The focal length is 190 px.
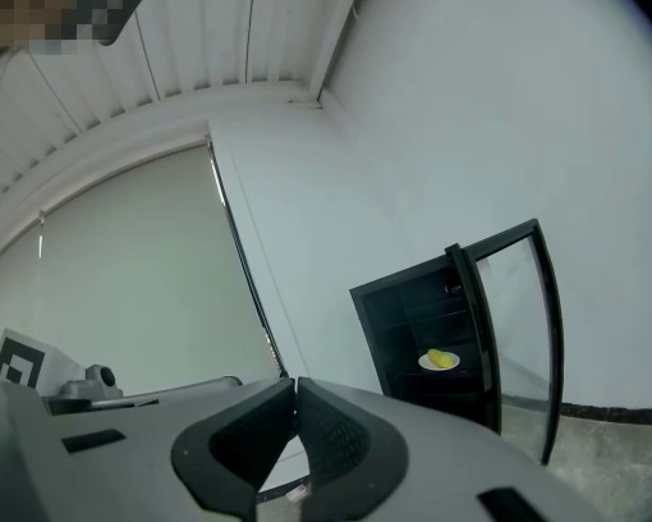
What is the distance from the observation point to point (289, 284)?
1.01 m

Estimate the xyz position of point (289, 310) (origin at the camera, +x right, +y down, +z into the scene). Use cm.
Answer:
(-18.8, 25.6, 97.0)

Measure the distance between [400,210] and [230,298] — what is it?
4.062 ft

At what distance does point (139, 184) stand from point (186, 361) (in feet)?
4.39

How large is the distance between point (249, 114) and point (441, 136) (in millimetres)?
1367

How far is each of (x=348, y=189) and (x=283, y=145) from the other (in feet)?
1.87

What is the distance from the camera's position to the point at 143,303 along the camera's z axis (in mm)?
857

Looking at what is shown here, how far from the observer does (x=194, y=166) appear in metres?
1.23

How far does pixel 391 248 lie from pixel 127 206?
1916 mm

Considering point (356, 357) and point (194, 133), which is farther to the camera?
point (194, 133)

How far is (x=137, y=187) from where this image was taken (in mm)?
1025

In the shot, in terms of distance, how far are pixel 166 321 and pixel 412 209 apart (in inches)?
65.97

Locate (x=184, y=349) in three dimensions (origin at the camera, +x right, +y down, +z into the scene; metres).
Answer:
(-0.825, 0.511, 0.878)

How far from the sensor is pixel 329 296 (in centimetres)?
106.2

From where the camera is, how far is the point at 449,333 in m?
0.71

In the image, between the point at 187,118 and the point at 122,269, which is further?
the point at 187,118

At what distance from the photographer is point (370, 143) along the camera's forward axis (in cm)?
132.0

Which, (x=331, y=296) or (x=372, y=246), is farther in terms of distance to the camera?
(x=372, y=246)

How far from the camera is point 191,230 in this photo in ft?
3.60

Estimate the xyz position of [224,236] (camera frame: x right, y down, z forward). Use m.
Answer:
(-0.662, -0.177, 1.167)

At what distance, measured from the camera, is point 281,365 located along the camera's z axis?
1025mm
